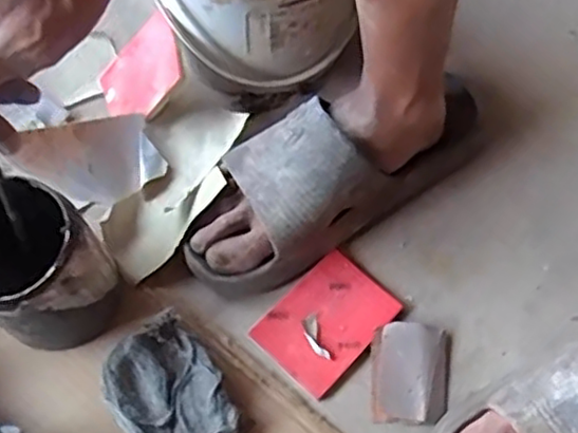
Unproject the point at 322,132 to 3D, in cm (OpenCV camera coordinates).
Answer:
(2.5, -6.1, 51.7)

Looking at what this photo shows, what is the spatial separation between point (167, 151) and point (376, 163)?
169 mm

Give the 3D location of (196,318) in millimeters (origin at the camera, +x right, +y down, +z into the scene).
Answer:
(-72, 79, 548)

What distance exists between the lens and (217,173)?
1.834 ft

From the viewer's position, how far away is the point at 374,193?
21.91 inches

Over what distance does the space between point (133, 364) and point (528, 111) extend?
1.348 feet

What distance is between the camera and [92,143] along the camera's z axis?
0.567m

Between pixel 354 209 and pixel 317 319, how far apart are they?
9.1cm

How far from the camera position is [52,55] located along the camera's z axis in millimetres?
367

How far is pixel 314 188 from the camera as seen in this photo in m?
0.518

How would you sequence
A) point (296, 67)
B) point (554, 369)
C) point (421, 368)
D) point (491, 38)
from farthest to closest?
point (491, 38)
point (296, 67)
point (421, 368)
point (554, 369)

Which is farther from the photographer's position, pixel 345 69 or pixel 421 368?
pixel 345 69

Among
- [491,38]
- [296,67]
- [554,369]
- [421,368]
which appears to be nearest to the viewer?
[554,369]

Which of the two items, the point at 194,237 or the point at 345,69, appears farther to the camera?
the point at 345,69

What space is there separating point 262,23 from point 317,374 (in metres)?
0.267

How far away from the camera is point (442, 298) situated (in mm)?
554

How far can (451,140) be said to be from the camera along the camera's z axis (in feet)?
1.945

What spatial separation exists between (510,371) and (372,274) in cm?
13.1

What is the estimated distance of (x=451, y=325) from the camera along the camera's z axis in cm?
54.4

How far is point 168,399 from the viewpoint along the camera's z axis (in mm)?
495

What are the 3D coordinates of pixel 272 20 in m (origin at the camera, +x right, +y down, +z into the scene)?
(-0.012, -0.148, 0.542)

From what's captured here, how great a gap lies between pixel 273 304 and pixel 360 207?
4.05 inches

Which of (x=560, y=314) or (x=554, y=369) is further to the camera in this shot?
(x=560, y=314)
